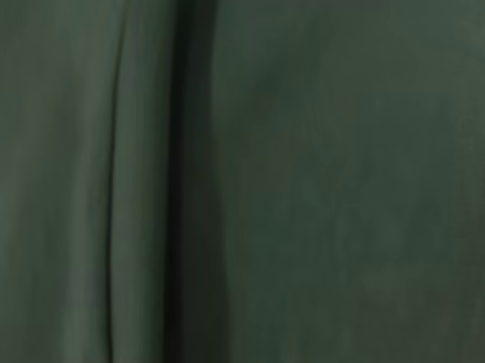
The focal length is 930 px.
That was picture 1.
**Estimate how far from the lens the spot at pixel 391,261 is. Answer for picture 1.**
About 20.8 centimeters

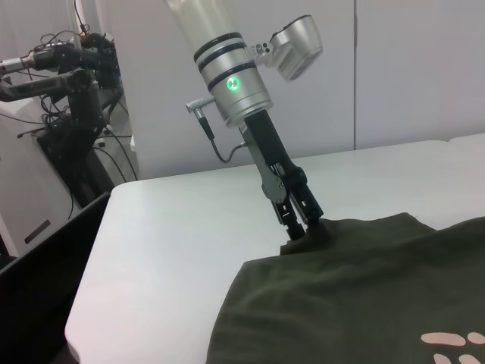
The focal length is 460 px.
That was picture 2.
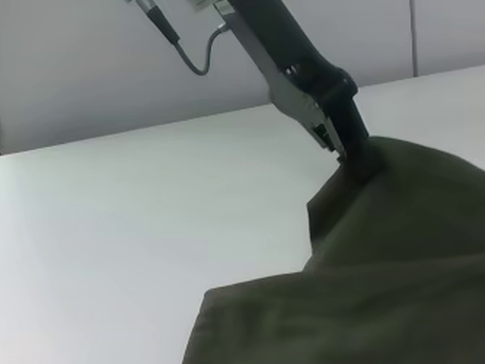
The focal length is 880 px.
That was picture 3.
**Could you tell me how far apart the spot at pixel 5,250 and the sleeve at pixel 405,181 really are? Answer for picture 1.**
About 9.8 centimeters

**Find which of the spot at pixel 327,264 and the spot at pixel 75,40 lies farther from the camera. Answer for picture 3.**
The spot at pixel 75,40

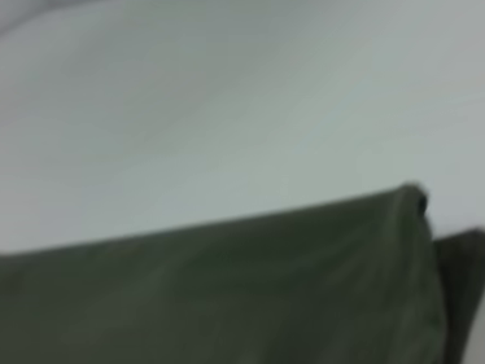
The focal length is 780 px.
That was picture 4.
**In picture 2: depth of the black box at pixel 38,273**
About 62.0 centimeters

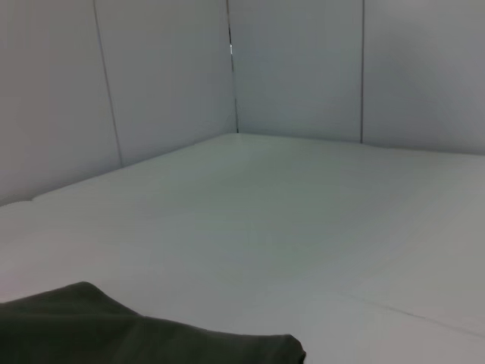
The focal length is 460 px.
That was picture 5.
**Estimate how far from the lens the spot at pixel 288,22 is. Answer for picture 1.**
About 22.3 centimeters

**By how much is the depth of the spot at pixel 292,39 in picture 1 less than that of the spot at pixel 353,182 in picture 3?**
36.0 centimeters

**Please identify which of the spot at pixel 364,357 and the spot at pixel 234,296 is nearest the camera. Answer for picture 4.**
The spot at pixel 364,357

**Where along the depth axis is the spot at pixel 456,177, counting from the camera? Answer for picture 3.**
About 58.2 centimeters

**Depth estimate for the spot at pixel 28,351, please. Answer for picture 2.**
About 60.4 centimeters

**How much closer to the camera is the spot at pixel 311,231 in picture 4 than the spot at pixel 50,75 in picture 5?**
47.8 centimeters

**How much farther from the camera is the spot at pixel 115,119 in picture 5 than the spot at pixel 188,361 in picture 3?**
53.3 centimeters

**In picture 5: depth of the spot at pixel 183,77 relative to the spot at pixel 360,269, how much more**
About 60.9 centimeters

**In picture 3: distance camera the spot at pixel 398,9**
About 83.9 centimeters

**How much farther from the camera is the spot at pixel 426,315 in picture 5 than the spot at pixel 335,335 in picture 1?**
21.3 centimeters

